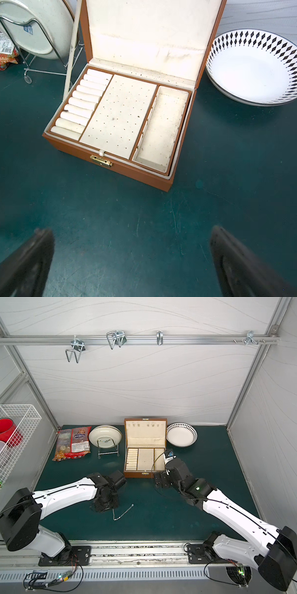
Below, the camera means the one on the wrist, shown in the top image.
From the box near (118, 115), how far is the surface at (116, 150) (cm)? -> I'd say 6.4 cm.
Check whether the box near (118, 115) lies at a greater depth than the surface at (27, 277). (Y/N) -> Y
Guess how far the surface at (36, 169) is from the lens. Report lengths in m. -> Estimated at 0.305 m.
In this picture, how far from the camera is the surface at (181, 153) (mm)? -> That's 339 mm.
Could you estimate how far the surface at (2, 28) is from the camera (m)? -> Close to 0.301 m.
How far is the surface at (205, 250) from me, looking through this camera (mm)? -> Maybe 274 mm.
